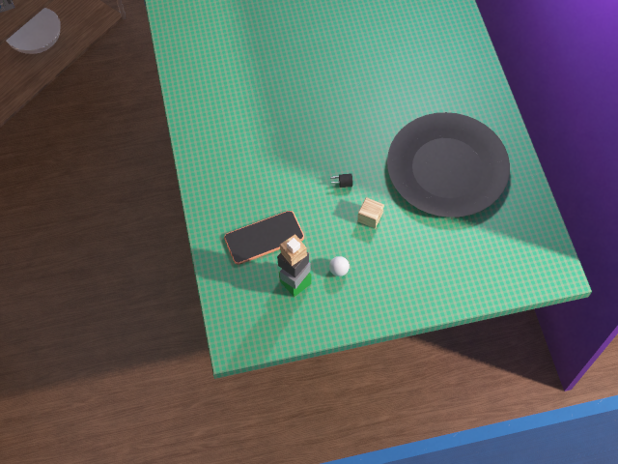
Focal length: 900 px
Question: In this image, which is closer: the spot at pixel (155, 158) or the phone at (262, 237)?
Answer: the phone at (262, 237)

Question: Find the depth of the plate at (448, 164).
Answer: 1.92 m

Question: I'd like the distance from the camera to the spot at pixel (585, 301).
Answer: 2.16 m

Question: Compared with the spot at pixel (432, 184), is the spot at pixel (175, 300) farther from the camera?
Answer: yes

